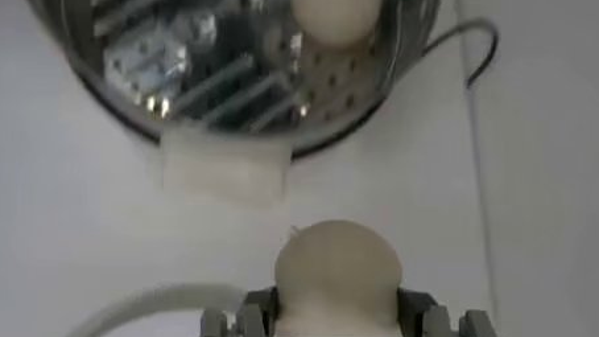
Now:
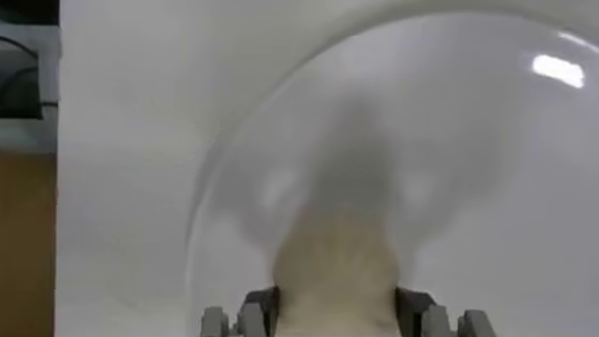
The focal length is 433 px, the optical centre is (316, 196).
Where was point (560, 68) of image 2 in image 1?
hidden
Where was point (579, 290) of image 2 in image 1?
out of view
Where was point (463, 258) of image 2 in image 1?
out of view
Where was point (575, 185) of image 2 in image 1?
out of view
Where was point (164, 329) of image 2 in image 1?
out of view
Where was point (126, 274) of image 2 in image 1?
out of view
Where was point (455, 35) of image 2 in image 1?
[181, 310]
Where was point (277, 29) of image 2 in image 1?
[68, 313]
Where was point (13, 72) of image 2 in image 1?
out of view
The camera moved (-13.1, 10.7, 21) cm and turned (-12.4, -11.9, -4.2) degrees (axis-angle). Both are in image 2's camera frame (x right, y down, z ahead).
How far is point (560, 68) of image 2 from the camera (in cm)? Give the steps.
Same point in image 1: hidden, so can't triangulate
Depth by eye ≈ 26.2 cm
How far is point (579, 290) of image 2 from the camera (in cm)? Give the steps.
Same point in image 1: out of view, so can't triangulate
Depth by eye ≈ 27.3 cm
